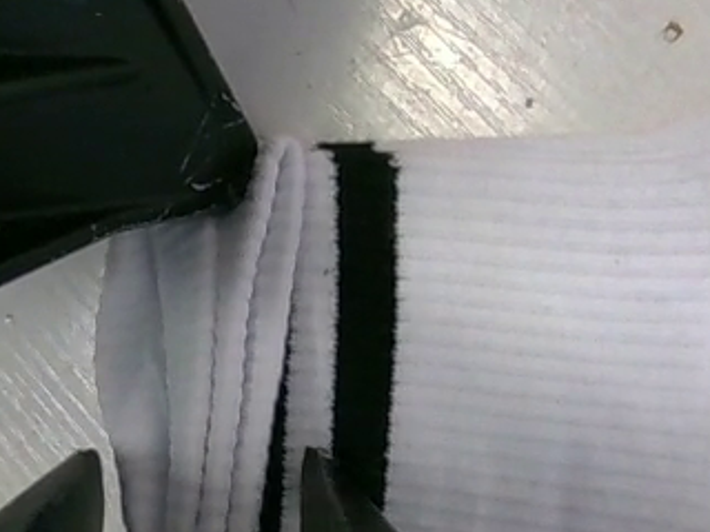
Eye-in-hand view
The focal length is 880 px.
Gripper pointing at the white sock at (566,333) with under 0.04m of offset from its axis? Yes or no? No.
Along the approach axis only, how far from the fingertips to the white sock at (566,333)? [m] 0.014m.
